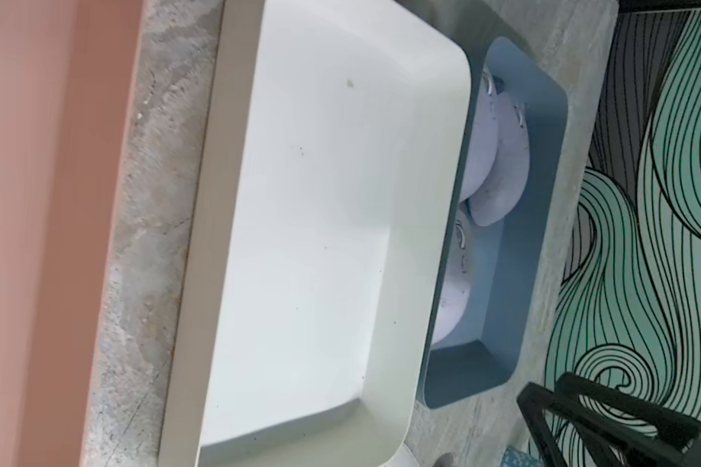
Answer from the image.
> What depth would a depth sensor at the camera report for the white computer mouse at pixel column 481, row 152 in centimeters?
39.1 cm
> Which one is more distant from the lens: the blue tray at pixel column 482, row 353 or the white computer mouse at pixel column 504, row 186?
The blue tray
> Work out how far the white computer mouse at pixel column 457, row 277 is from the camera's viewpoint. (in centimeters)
39.0 cm
